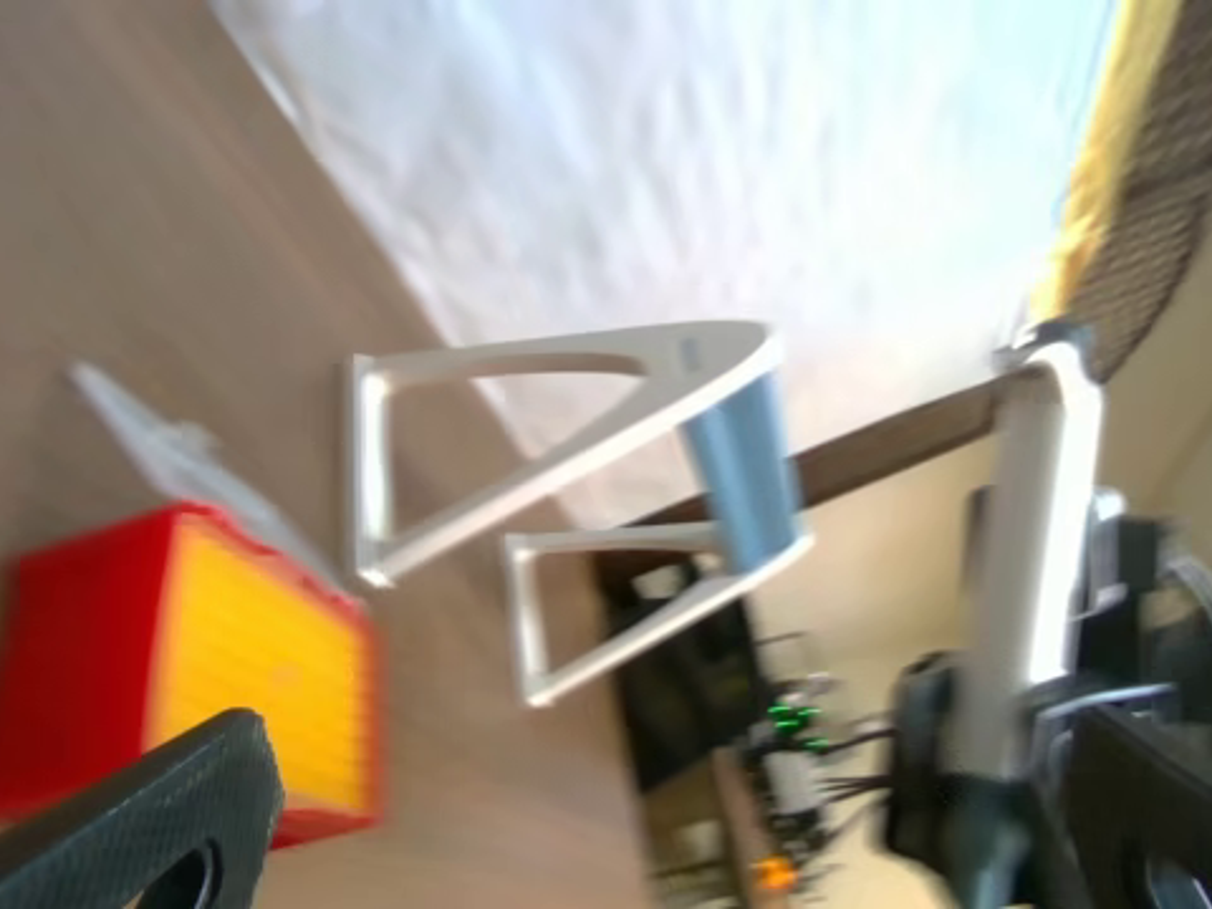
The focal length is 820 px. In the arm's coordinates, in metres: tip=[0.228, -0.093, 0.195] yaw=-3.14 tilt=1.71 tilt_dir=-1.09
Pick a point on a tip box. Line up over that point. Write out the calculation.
Tip box: at (190, 662)
Spot straight below the gripper: left of the image
Offset right in the image ≈ -0.020 m (as if seen from straight overhead; perspective puts the point's pixel right of the landing spot)
Offset up in the image ≈ 0.133 m
Image right, in the arm's axes = (cos(yaw), sin(yaw)) = (cos(-3.14), sin(-3.14)) = (-1.000, -0.002)
Image up, in the arm's axes = (-sin(yaw), cos(yaw)) = (0.002, -1.000)
Move = offset right × image right + offset up × image up = -0.020 × (-1.000, -0.002) + 0.133 × (0.002, -1.000) = (0.020, -0.133) m
New position = tip + move = (0.228, -0.093) + (0.020, -0.133) = (0.248, -0.226) m
Distance to move = √(0.020² + (-0.133)²) = 0.134 m
Already lined up (within 0.02 m)? 0.134 ≥ 0.02, so no
